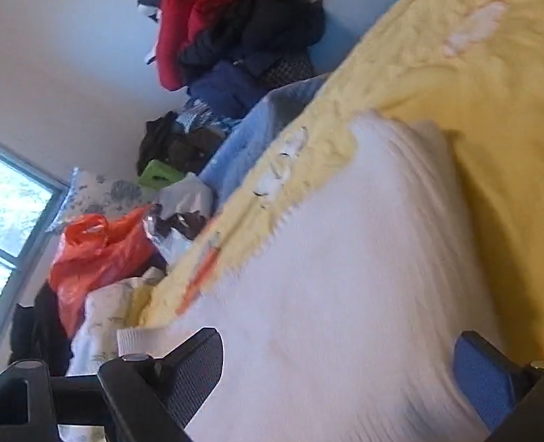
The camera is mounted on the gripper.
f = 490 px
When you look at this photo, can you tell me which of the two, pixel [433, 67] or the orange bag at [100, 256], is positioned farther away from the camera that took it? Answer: It would be the orange bag at [100, 256].
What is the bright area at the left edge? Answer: It looks like a window letting in daylight.
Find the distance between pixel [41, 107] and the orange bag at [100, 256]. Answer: Approximately 2037 millimetres.
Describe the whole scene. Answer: A large cream-white cloth lies over a yellow patterned sheet, with dark gripper parts in the lower corners. Behind it are heaps of clothing in blue, black and red, along with an orange bag and other clutter. A pale wall rises behind the pile, and a bright window is at the left edge.
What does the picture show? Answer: A tilted close view of a cream-white cloth on a yellow patterned surface, with piles of clothes and bags behind it and dark gripper parts at the bottom.
